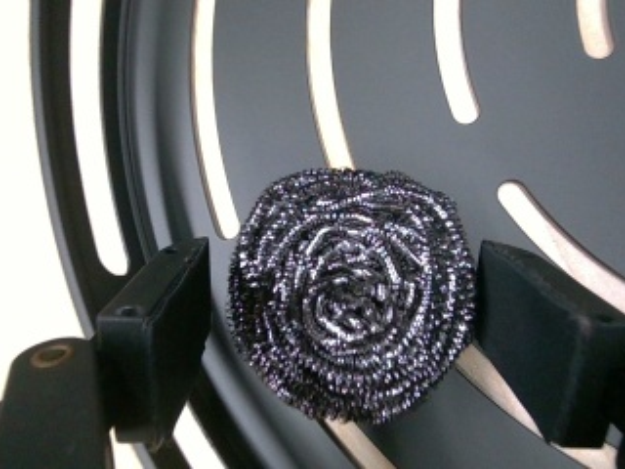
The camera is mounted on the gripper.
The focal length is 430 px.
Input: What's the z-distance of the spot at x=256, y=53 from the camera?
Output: 0.140 m
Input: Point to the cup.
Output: I can't see the cup here.
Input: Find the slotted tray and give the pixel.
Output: x=393, y=88
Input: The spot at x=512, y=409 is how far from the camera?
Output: 0.119 m
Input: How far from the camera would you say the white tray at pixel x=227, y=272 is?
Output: The camera can't see the white tray from here.
